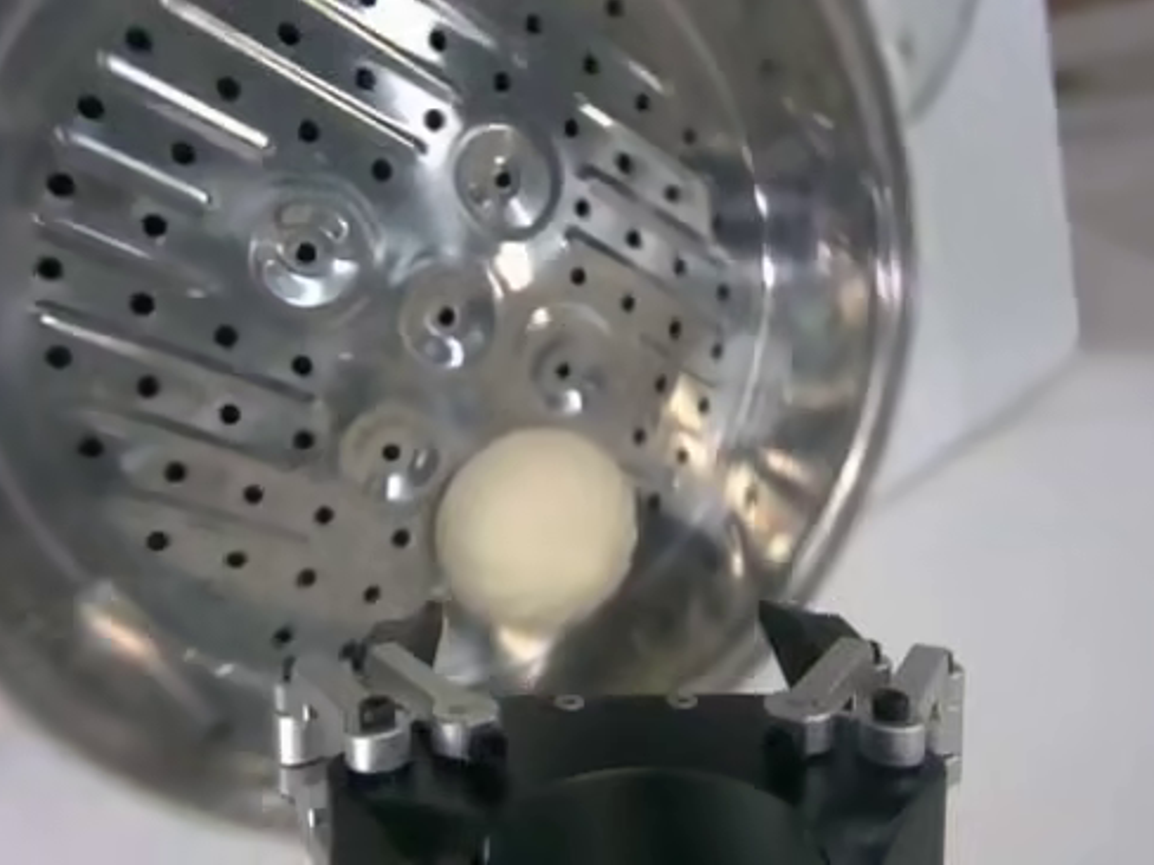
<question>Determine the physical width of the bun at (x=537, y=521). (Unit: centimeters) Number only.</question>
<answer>7.8</answer>
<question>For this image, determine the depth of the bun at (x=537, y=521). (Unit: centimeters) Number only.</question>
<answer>27.8</answer>
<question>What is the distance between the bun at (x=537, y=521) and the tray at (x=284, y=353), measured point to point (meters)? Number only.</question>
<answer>0.102</answer>
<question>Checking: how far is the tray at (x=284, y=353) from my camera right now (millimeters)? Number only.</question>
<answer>252</answer>
